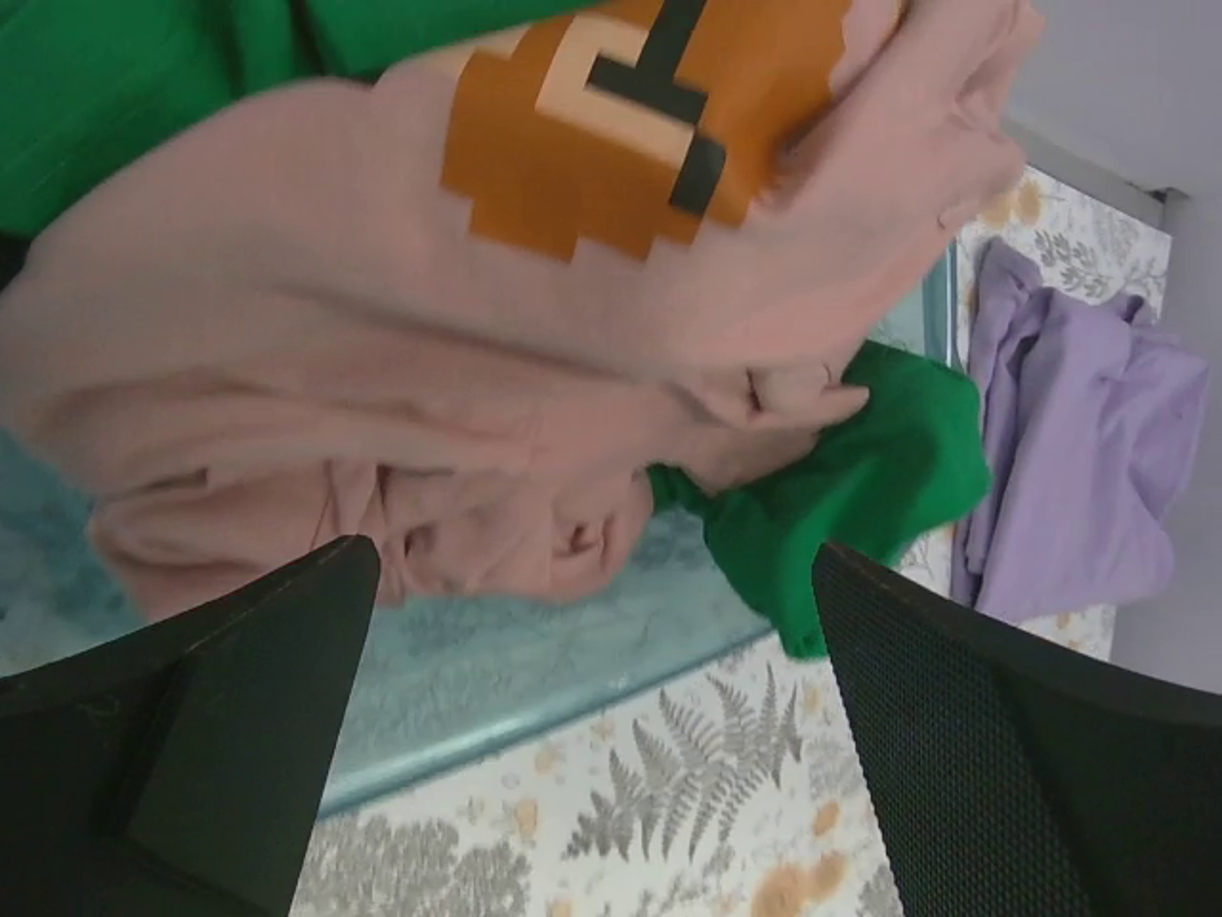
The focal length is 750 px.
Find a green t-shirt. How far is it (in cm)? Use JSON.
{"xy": [898, 472], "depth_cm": 28.8}
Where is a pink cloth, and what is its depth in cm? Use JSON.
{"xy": [277, 344], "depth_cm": 18.1}
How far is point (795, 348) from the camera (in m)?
0.19
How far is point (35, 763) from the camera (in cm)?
6.2
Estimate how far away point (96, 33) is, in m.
0.14
